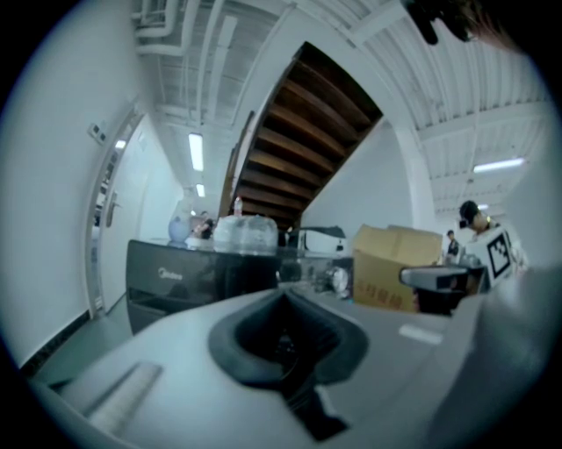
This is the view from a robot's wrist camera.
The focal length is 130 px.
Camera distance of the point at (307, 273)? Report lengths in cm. About 28.9 centimetres
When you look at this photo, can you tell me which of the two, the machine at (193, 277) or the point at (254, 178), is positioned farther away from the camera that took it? The point at (254, 178)
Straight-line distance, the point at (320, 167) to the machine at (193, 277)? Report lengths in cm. About 189.8 centimetres
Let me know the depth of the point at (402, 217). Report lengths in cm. About 108.2 centimetres
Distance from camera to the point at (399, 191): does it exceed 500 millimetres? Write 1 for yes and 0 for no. 1
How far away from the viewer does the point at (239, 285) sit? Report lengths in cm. About 22.5 centimetres
